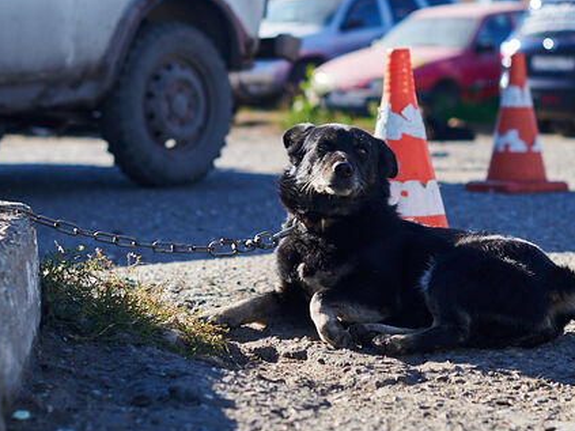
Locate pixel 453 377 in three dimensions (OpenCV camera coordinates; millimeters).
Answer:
(551, 536, 4031)

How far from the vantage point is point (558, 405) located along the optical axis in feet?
12.3

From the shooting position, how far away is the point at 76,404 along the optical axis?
3.50m

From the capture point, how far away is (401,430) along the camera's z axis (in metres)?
3.46

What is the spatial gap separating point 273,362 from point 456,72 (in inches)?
446

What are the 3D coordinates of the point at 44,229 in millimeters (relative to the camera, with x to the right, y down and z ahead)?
(-1324, 73, 6657)

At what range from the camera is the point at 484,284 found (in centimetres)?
444

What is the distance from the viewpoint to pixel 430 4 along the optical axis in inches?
750

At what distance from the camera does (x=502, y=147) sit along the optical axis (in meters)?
8.72

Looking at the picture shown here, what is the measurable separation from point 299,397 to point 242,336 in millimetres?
962

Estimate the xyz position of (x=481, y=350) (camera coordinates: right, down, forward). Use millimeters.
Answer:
(713, 493, 4448)

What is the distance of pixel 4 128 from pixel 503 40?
900 centimetres

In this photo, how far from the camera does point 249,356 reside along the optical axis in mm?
4378

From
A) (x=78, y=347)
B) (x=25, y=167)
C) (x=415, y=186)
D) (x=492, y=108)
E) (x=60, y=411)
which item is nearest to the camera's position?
(x=60, y=411)

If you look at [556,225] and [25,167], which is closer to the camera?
[556,225]

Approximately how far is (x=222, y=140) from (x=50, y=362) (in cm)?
497

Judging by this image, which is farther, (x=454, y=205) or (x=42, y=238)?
(x=454, y=205)

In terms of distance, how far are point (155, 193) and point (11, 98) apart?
1238 mm

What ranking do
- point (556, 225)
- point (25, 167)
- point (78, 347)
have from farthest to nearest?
point (25, 167)
point (556, 225)
point (78, 347)

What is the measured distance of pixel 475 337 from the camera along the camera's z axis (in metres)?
4.46

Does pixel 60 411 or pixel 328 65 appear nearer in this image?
pixel 60 411

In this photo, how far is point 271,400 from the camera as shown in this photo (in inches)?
147

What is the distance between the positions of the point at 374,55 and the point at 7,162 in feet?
20.6
